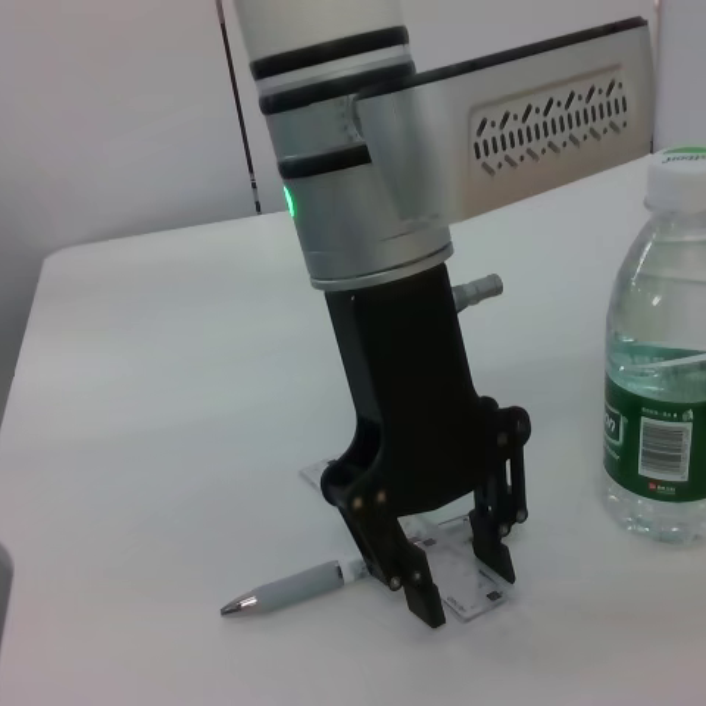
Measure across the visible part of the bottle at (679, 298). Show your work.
Actual size ≈ 17.9 cm
Opposite edges: (672, 543), (684, 148)
Apparent size = √((684 - 672)² + (543 - 148)²) = 395 px
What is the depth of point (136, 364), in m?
0.619
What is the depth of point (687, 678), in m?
0.350
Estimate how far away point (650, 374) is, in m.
0.374
